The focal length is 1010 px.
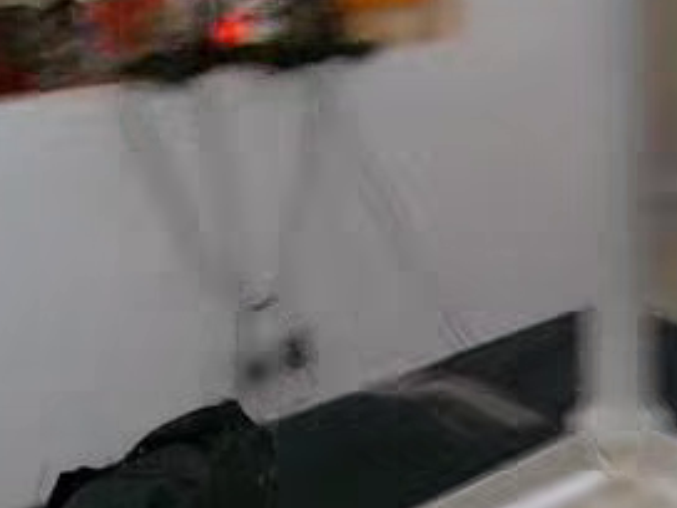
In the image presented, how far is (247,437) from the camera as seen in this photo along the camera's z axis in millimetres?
101

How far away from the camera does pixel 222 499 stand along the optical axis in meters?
0.091

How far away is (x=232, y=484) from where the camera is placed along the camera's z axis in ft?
0.311

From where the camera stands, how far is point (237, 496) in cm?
9.6
